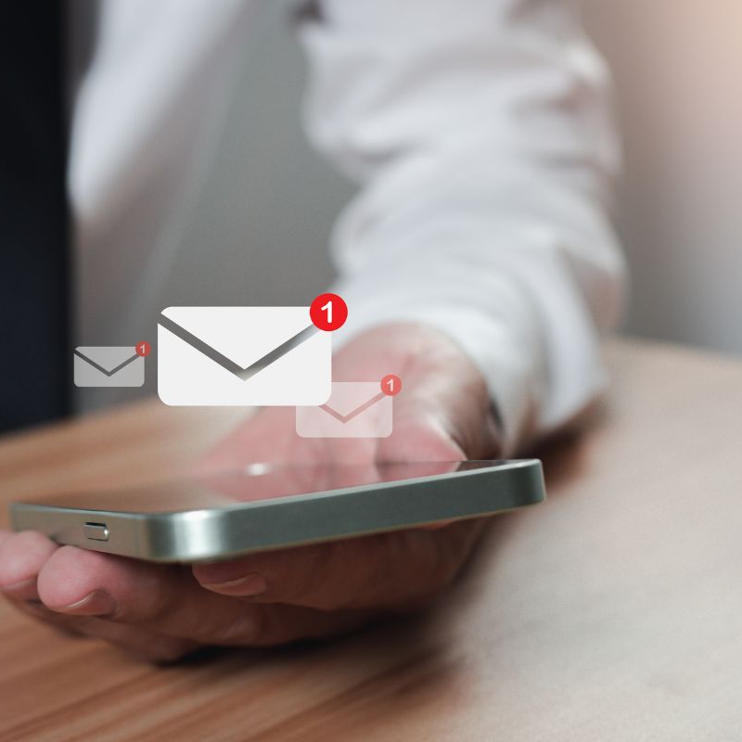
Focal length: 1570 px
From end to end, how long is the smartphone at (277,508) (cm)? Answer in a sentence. The overall length of the smartphone at (277,508) works out to 12.5 cm.
